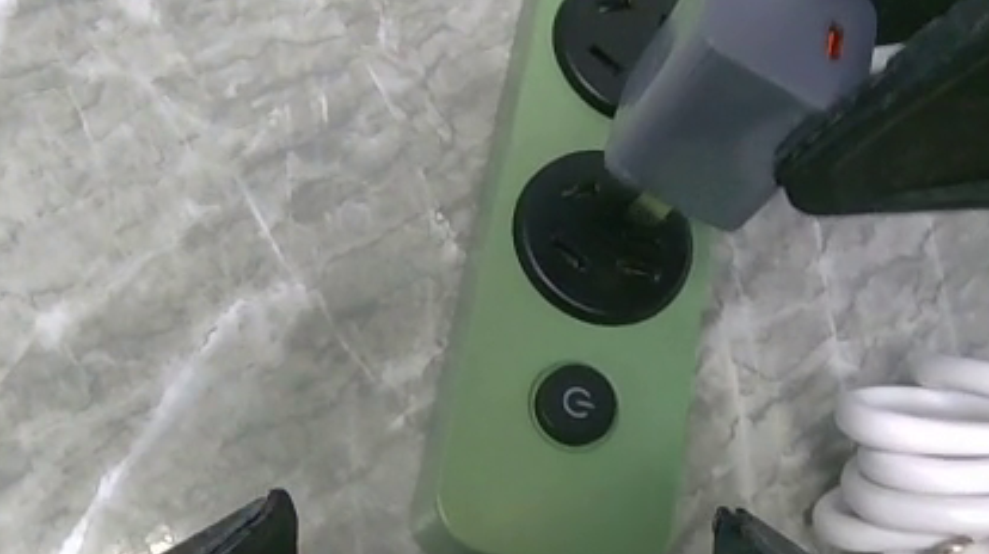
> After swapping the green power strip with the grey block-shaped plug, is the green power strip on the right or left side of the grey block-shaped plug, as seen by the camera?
right
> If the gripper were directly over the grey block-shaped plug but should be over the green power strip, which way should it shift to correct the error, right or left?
left
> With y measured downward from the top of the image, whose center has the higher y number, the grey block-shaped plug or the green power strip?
the green power strip
